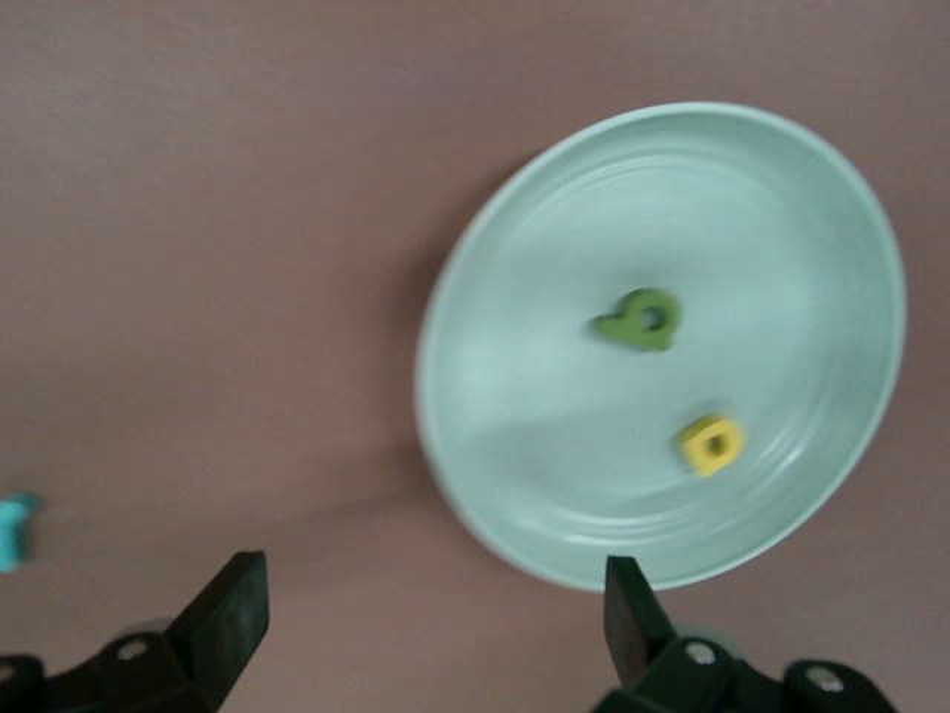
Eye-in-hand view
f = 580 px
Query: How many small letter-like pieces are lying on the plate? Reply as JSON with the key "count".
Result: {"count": 2}
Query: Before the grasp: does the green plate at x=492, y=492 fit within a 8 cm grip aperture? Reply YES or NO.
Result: NO
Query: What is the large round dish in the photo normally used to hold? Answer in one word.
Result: Food
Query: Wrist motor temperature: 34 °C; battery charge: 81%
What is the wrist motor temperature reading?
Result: 34 °C
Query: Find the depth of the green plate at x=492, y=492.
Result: 24.4 cm
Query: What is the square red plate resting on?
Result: The plate is round and pale green, not square and red; it rests on a brown surface.
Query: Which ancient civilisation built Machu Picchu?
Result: The Inca
